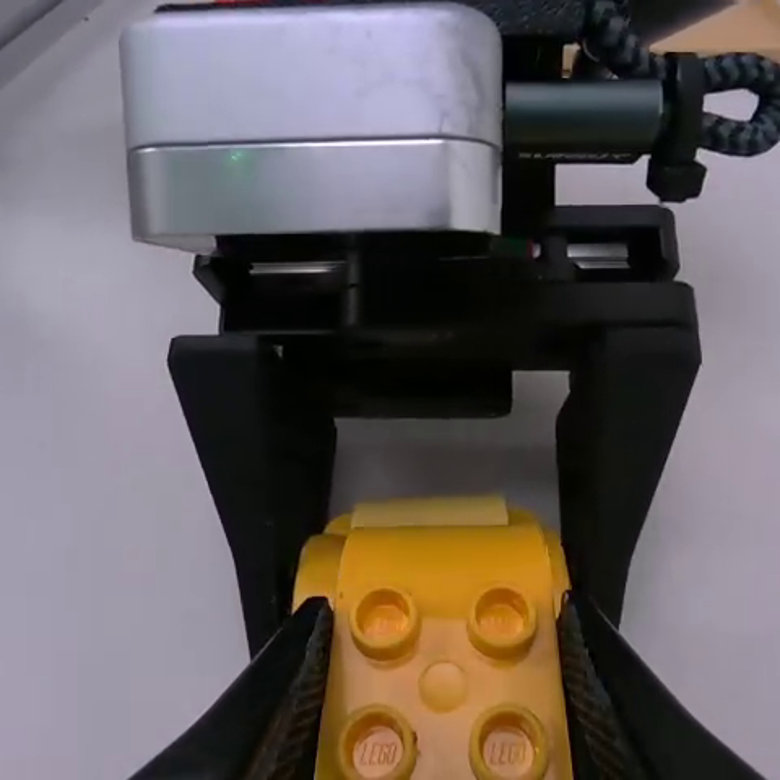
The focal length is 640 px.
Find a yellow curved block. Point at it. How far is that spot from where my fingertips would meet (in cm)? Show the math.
Where the fingertips would meet: pixel (448, 631), depth ≈ 9.5 cm
Yellow curved block: pixel (442, 652), depth ≈ 8.8 cm
Forward = object depth − fingertip depth = 8.8 − 9.5 = -0.7 cm
Right of the fingertips ≈ -0.1 cm
Down from the fingertips ≈ 0.0 cm
Total distance = √(forward² + right² + down²) = √((-0.7)² + (-0.1)² + 0.0²) = 0.7 cm
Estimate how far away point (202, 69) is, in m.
0.071
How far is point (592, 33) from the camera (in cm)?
9.5
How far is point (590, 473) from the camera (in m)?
0.125
